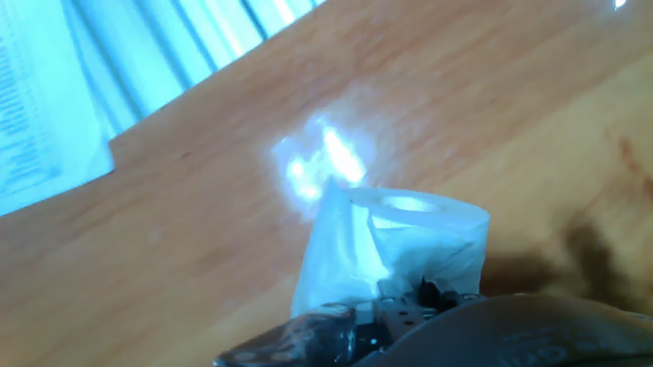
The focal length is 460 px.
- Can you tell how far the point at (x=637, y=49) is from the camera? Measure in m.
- That's 0.337 m.
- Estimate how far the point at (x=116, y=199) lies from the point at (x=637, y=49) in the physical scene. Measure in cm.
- Straight line: 40.7 cm.
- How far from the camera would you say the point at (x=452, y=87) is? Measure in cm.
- Maybe 34.6 cm.
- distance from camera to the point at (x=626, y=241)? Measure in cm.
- Somewhere near 33.0 cm.
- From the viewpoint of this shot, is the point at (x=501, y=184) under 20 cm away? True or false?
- False.
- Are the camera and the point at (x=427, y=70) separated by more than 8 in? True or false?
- True.
